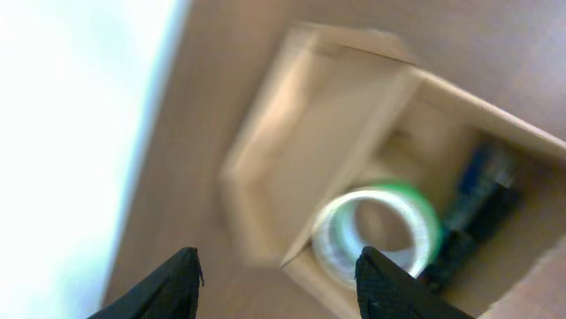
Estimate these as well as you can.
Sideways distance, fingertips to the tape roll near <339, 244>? For the tape roll near <339, 244>: 0.054 meters to the right.
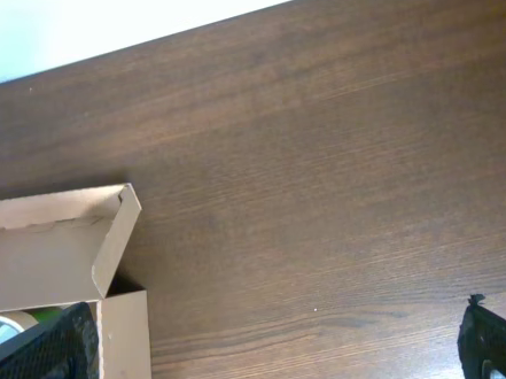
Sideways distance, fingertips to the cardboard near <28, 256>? For the cardboard near <28, 256>: 0.288 meters to the left.
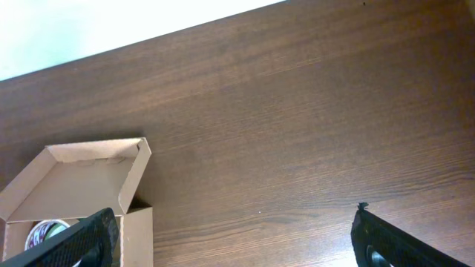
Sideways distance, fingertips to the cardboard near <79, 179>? For the cardboard near <79, 179>: 0.277 meters to the left.
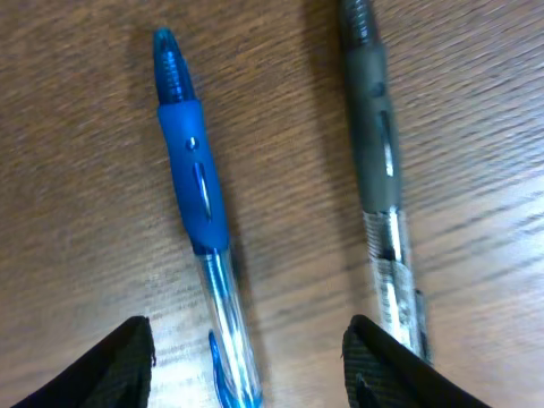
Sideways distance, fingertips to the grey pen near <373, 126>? For the grey pen near <373, 126>: 0.030 meters to the right.
